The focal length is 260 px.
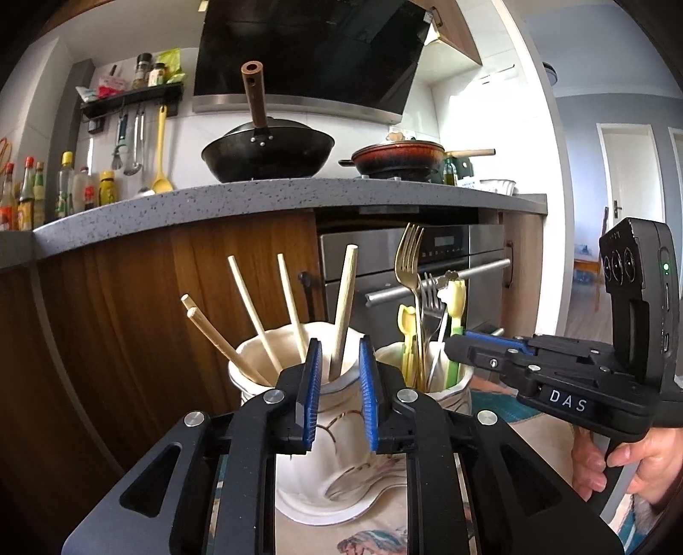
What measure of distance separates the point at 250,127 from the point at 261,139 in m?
0.071

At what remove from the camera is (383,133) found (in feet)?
3.527

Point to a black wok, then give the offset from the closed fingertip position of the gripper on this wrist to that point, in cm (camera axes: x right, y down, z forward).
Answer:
(267, 149), offset (-16.0, -32.0, 36.9)

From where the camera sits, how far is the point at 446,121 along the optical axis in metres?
1.168

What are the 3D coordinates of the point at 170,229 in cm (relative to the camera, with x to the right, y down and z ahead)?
(-22.5, -6.9, 28.8)

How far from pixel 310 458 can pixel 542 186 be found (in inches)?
48.01

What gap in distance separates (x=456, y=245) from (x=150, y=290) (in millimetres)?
598

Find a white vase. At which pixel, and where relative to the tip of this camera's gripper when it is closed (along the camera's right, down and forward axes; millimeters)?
(257, 361), offset (-53, 15, 24)

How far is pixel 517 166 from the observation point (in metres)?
0.896

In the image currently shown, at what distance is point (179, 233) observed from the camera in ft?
0.968

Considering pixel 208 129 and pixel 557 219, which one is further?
pixel 557 219

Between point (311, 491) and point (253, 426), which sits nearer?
point (253, 426)

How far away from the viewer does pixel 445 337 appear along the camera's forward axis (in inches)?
8.01

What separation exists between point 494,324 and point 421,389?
67.0 centimetres

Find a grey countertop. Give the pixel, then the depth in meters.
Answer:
[214,205], 0.289 meters

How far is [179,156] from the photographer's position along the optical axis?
69.7 centimetres

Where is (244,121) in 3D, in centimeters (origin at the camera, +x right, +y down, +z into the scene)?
(-35.4, -58.8, 78.2)

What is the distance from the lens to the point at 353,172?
1040 mm

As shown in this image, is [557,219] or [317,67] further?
[557,219]

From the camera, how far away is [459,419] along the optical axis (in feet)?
0.241
